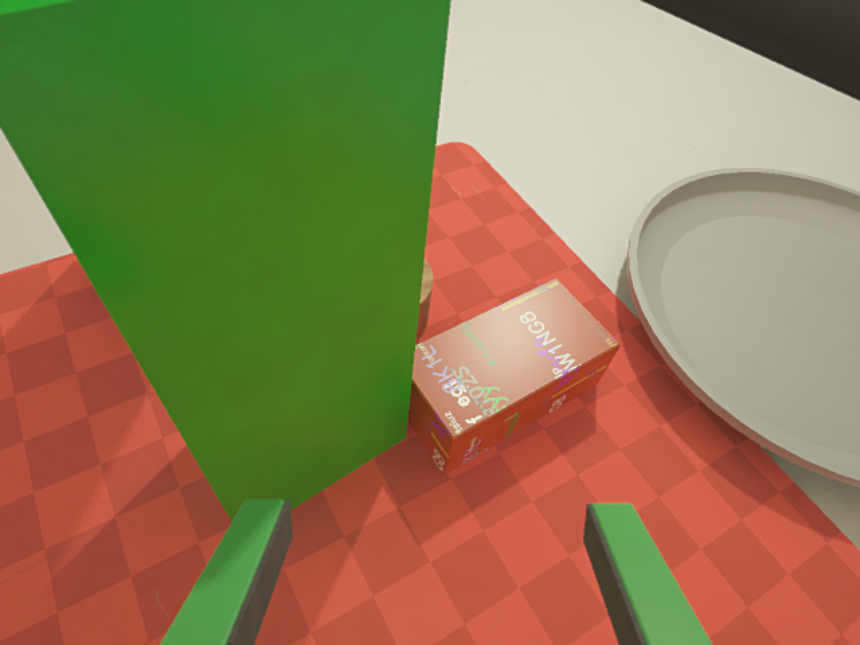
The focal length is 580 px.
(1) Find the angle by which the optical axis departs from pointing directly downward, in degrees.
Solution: 37°
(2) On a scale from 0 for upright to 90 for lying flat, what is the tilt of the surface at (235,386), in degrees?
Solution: 0°
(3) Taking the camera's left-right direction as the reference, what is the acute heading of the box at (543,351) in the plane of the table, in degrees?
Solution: 33°
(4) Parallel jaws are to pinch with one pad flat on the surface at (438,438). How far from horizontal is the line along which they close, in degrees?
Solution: 0°
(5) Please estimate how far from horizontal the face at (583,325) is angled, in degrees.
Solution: 0°
